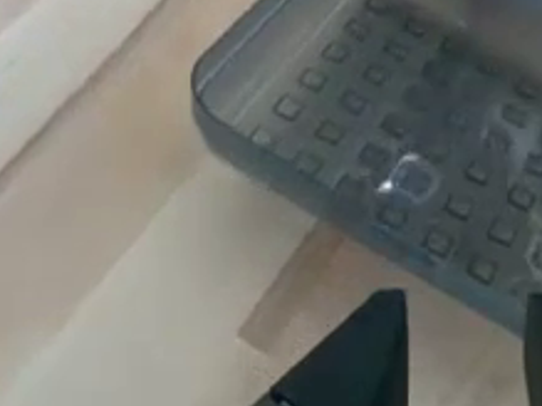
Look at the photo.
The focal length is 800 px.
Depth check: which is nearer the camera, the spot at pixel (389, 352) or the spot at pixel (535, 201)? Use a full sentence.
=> Of the spot at pixel (535, 201) and the spot at pixel (389, 352), the one nearer the lens is the spot at pixel (389, 352).
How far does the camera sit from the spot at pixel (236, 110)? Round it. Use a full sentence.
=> Judging by eye, the spot at pixel (236, 110) is 0.29 m from the camera.
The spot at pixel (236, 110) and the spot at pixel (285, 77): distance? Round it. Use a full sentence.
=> The 3D distance between the spot at pixel (236, 110) and the spot at pixel (285, 77) comes to 0.02 m.
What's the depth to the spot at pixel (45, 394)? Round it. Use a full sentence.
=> Judging by eye, the spot at pixel (45, 394) is 0.24 m from the camera.
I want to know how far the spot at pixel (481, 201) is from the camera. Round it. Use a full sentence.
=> From the lens, the spot at pixel (481, 201) is about 0.28 m away.
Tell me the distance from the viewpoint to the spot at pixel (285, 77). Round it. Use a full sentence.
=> The distance from the camera to the spot at pixel (285, 77) comes out to 0.30 m.
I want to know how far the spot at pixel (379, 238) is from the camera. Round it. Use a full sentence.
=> The estimated depth of the spot at pixel (379, 238) from the camera is 0.27 m.
